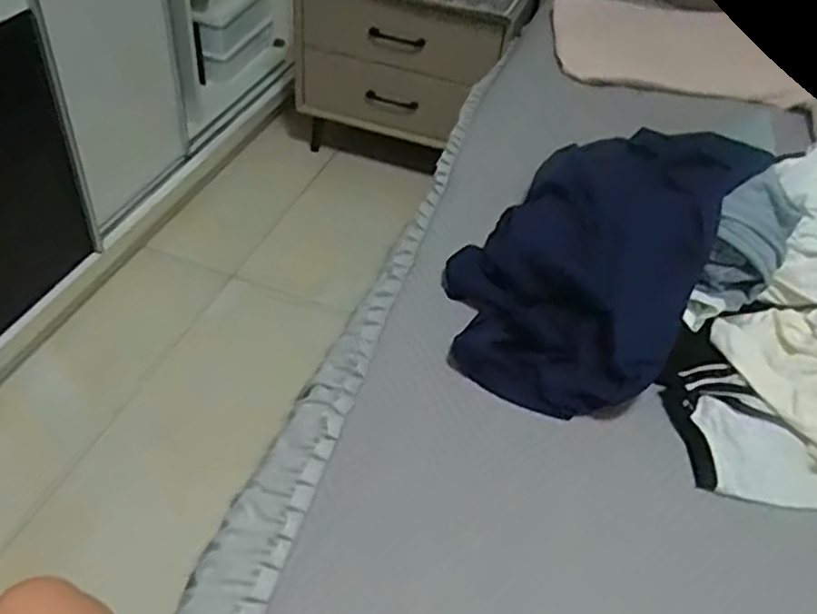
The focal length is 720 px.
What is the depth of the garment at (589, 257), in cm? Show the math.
Edge pixels: (656, 131), (510, 403)
Physical size: about 32.9 cm
Size in the image = sqrt((656 - 510)^2 + (403 - 131)^2) = 309 px
Distance from the camera = focal length * physical size / size in the image = 720 * 32.9 / 309 = 76.7 cm
